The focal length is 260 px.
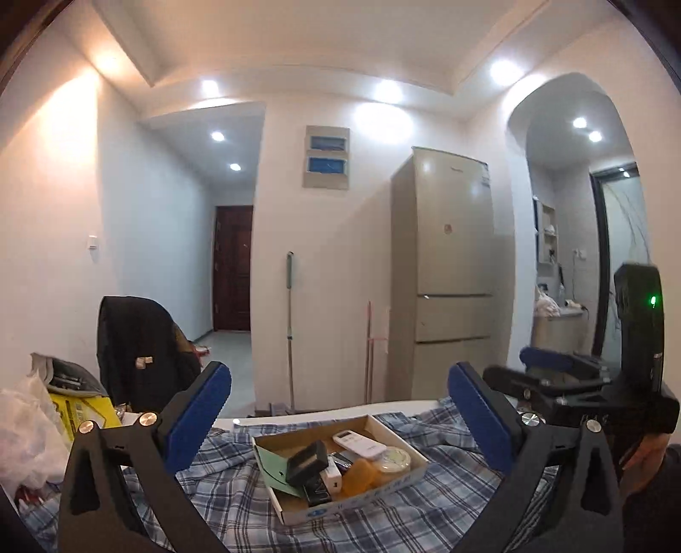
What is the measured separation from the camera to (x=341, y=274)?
173.1cm

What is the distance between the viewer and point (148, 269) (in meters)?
2.110

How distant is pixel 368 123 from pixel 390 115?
0.710ft

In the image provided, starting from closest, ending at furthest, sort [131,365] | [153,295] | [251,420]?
1. [251,420]
2. [131,365]
3. [153,295]

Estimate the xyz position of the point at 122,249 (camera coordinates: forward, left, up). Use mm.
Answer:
(1636, 1854, 317)

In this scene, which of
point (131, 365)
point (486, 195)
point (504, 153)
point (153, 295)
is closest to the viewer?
point (131, 365)

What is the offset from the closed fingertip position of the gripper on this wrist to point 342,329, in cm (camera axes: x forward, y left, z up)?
(160.5, -1.7, -24.8)

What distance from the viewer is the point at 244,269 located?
413.2 centimetres

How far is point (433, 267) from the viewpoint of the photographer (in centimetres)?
129.8

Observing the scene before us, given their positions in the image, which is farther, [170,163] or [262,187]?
[170,163]

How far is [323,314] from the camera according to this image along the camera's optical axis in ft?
5.635

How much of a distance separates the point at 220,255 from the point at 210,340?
1435 millimetres

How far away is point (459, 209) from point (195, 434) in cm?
149.6

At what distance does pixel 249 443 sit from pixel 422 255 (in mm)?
1155

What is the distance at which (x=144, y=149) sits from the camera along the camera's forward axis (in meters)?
1.710

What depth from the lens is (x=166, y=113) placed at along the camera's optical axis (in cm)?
146.8

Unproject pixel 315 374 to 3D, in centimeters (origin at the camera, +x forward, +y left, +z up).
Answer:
(171.0, 17.1, -59.6)

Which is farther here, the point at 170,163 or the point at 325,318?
the point at 170,163

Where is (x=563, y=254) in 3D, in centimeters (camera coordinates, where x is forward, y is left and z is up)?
(199.0, -235.4, 34.7)

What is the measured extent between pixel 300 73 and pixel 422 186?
123.3 cm

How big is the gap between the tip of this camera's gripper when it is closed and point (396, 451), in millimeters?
330

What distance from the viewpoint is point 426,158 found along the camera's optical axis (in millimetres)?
1265

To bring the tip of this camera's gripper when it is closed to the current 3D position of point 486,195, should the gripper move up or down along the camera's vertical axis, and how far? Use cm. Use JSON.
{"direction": "up", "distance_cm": 58.1}

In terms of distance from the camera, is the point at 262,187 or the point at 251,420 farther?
the point at 262,187

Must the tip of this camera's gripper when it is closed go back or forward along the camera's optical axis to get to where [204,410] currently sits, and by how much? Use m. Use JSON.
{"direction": "back", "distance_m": 0.047}

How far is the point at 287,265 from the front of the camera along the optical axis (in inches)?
65.92

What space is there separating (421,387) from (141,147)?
297.3cm
